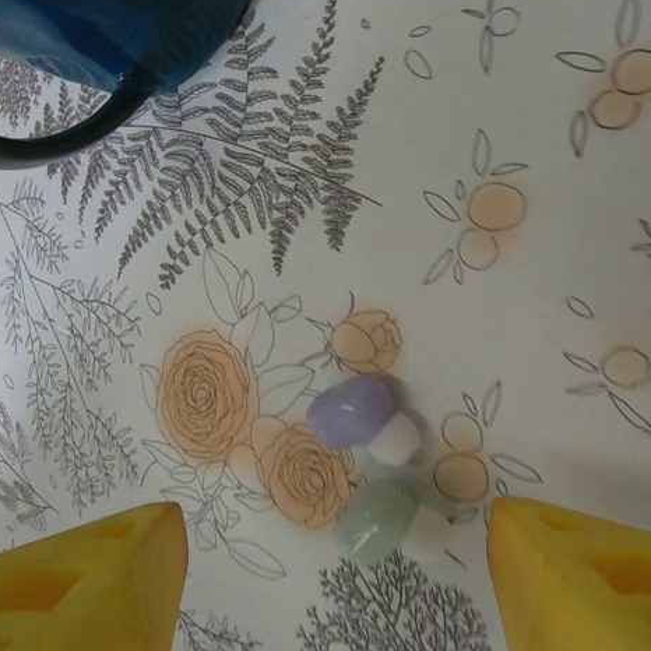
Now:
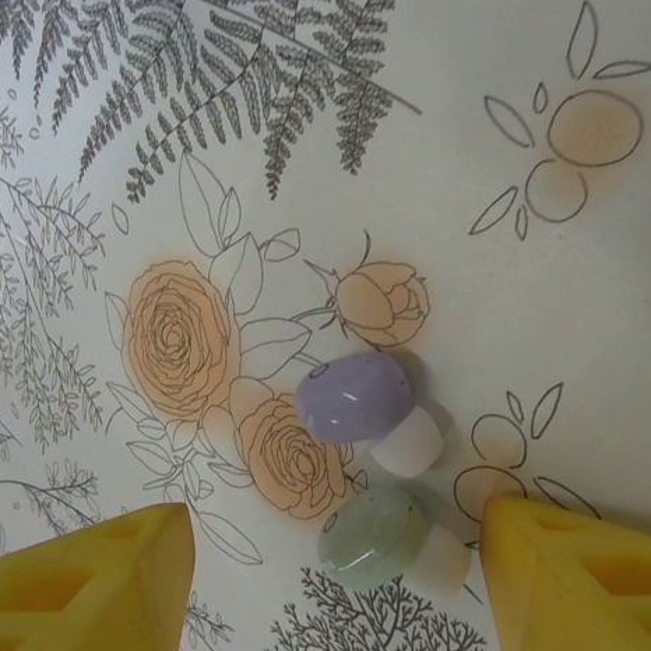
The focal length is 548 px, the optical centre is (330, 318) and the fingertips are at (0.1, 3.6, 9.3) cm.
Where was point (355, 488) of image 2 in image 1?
[358, 490]
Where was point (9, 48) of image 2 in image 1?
[58, 181]
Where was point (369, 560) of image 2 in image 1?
[370, 539]
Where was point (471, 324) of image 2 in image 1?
[432, 348]
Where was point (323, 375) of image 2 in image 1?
[325, 395]
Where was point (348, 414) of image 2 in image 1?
[347, 420]
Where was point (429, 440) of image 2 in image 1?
[410, 436]
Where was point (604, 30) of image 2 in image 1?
[493, 145]
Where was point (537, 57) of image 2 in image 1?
[454, 164]
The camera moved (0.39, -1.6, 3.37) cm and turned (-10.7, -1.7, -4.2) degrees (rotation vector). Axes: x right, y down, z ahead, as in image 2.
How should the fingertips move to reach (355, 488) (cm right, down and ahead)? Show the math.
In image 1: (358, 490)
Lens distortion: small
Corrected for the turn = (358, 490) rotated by (10.7, 1.7, 4.2) degrees = (364, 385)
Shift in y = 385 - 488 = -103 px
Pixels from centre = 385 - 318 = 67 px
Depth = (focal length · move down - pixels from centre · move ahead) / shift = (548 · (-1.6) - 67 · 3.37) / (-103) = (-876.8 - 225.79) / (-103) = -1102.59 / (-103) = 10.7 cm
Right of the camera = (x - centre x) · depth / focal length = (355 - 330) · 10.7 / 548 = 0.5 cm
Down from the camera = (y - centre y) · depth / focal length = (488 - 318) · 10.7 / 548 = 3.3 cm
Offset = (right, down, depth) - fingertips = (0.5, 3.3, 10.7) - (0.1, 3.6, 9.3) = (0.4, -0.3, 1.4) cm
Between the fingers? maybe
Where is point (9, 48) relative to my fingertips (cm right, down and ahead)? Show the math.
In image 1: (58, 181)
Lens distortion: small
Corrected for the turn = (58, 181) rotated by (10.7, 1.7, 4.2) degrees = (75, 48)
Shift in x = 75 - 9 = 66 px
Pixels from centre = 75 - 330 = -255 px
Depth = (focal length · move right - pixels from centre · move ahead) / shift = (548 · 0.39 - (-255) · 3.37) / 66 = (213.72 - (-859.35)) / 66 = 1073.07 / 66 = 16.3 cm
Right of the camera ≈ -9.8 cm
Down from the camera ≈ -8.2 cm
Offset = (right, down, depth) - fingertips = (-9.8, -8.2, 16.3) - (0.1, 3.6, 9.3) = (-9.9, -11.8, 7.0) cm
Between the fingers? no
